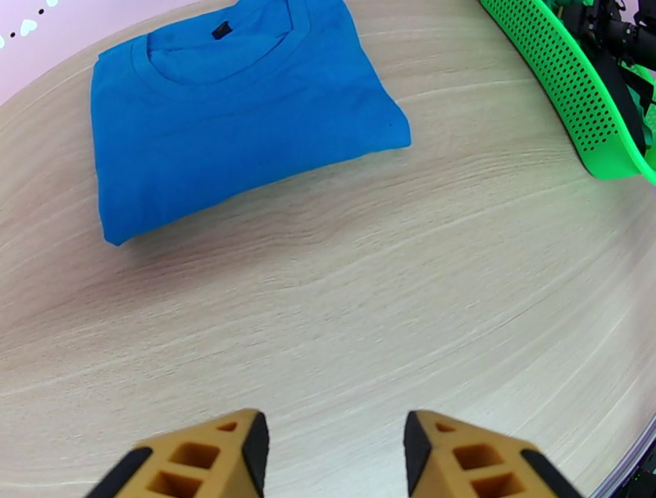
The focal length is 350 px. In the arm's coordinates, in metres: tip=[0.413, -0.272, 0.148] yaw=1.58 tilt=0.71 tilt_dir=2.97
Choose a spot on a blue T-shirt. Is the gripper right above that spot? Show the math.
Blue T-shirt: pixel (230, 101)
Going straight down, the gripper lands at: (302, 372)
Error right in the image ≈ -0.061 m
Error up in the image ≈ 0.190 m
Image right, in the arm's axes = (cos(yaw), sin(yaw)) = (cos(1.58), sin(1.58)) = (-0.009, 1.000)
Image up, in the arm's axes = (-sin(yaw), cos(yaw)) = (-1.000, -0.009)
Move = error right × image right + error up × image up = -0.061 × (-0.009, 1.000) + 0.190 × (-1.000, -0.009) = (-0.189, -0.063) m
Goal = tip + move = (0.413, -0.272) + (-0.189, -0.063) = (0.224, -0.335) m
Length of the move = √((-0.189)² + (-0.063)²) = 0.199 m
Lined up (within 0.02 m)? 0.199 ≥ 0.02, so no
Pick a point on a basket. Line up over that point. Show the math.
Basket: pixel (590, 116)
Going straight down, the gripper lands at: (302, 372)
Error right in the image ≈ 0.285 m
Error up in the image ≈ 0.227 m
Image right, in the arm's axes = (cos(yaw), sin(yaw)) = (cos(1.58), sin(1.58)) = (-0.009, 1.000)
Image up, in the arm's axes = (-sin(yaw), cos(yaw)) = (-1.000, -0.009)
Move = error right × image right + error up × image up = 0.285 × (-0.009, 1.000) + 0.227 × (-1.000, -0.009) = (-0.230, 0.283) m
Goal = tip + move = (0.413, -0.272) + (-0.230, 0.283) = (0.183, 0.011) m
Length of the move = √((-0.230)² + 0.283²) = 0.365 m
Already lined up (within 0.02 m)? 0.365 ≥ 0.02, so no
